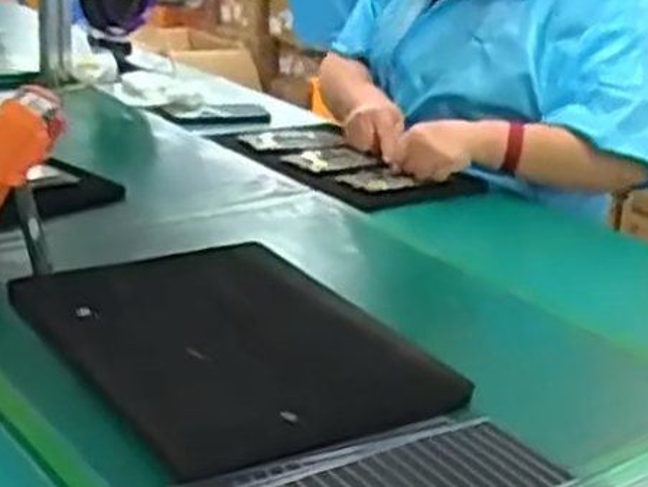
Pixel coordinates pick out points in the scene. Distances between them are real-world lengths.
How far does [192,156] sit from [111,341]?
51.3 cm

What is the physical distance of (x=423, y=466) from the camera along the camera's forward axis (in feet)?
2.308

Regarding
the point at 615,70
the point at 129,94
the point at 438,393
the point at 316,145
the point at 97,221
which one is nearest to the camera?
the point at 438,393

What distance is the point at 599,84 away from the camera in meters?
1.278

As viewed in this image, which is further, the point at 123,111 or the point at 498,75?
the point at 123,111

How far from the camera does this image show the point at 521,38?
129.0 cm

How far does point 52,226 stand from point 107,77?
555 mm

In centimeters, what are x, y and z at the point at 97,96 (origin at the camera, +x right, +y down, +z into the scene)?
(-33.0, -21.5, 152.7)

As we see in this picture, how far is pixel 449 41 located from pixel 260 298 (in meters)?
0.582

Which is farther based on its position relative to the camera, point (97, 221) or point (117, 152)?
point (117, 152)

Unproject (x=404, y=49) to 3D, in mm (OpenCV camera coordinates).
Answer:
(107, -256, 1363)

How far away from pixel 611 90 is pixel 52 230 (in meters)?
0.689

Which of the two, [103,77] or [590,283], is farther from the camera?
[103,77]

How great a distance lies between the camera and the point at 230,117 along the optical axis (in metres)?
1.534

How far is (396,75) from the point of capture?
139.5 cm

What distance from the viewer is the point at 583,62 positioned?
1.265 m

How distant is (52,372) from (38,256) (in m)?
0.180

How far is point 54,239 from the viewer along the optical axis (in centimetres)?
104.4

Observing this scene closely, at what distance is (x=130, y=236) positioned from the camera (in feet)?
3.600

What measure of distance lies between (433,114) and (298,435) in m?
0.757

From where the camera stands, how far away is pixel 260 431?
698 millimetres

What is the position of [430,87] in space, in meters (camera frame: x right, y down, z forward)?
(0.142, -0.207, 1.362)

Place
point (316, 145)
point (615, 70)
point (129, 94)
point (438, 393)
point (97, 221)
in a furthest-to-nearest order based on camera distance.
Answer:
point (129, 94) > point (316, 145) > point (615, 70) > point (97, 221) > point (438, 393)
